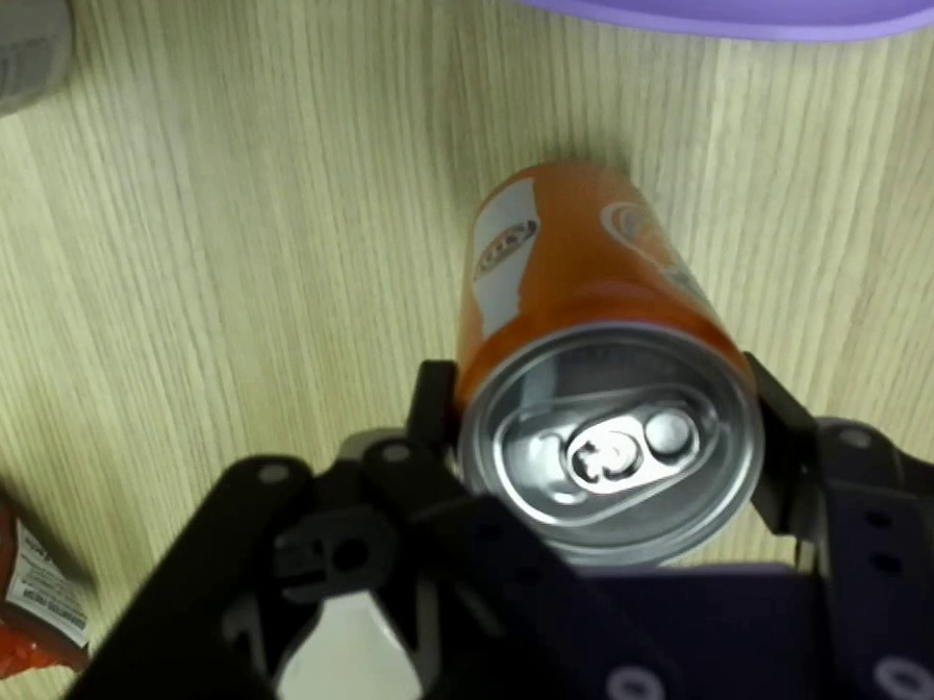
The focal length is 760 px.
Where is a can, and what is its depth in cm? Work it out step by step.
Pixel: (607, 396)
Edge pixels: (458, 365), (748, 365)
Apparent span = 748 - 458 = 290 px
True span: about 5.3 cm
Depth = focal length * true span / apparent span = 760 * 5.3 / 290 = 13.9 cm
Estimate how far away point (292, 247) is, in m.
0.27
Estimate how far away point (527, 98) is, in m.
0.23
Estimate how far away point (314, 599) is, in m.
0.11
